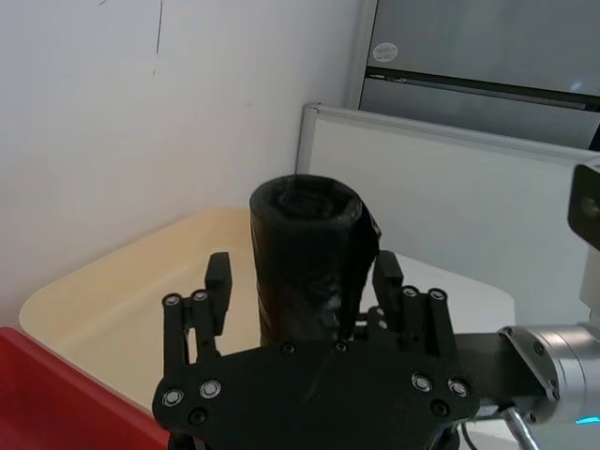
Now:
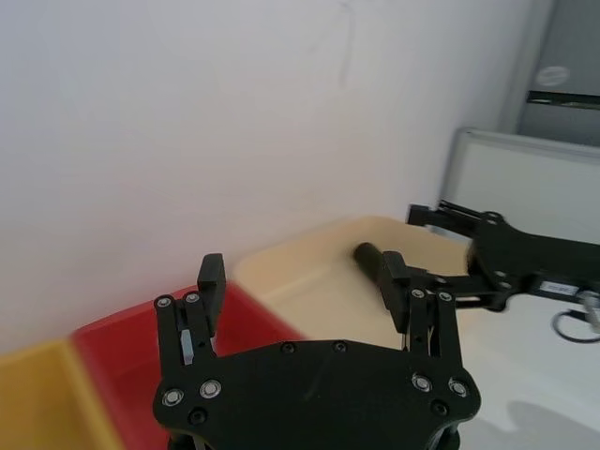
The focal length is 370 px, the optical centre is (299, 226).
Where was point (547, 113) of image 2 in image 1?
[384, 89]
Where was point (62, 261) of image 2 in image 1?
out of view
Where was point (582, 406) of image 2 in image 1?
hidden
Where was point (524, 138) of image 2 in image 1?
[366, 113]
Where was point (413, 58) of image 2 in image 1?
[249, 26]
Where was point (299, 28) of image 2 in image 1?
out of view
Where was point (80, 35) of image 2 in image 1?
out of view
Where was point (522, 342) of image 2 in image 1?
hidden
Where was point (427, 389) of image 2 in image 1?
on the gripper
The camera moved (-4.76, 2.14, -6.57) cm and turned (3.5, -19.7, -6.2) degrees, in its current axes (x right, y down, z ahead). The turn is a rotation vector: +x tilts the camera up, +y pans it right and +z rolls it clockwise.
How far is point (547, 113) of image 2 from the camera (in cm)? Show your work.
Same point in image 1: (384, 89)
Lens distortion: small
Without the rotation = (384, 89) rotated by (-3.5, 19.7, 6.2) degrees = (548, 113)
Shift in x = 548 − 547 = 1 px, too small to triangulate
Estimated depth ≈ 92.8 cm
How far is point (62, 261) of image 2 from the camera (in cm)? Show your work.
Same point in image 1: out of view, so can't triangulate
Estimated depth ≈ 37.9 cm
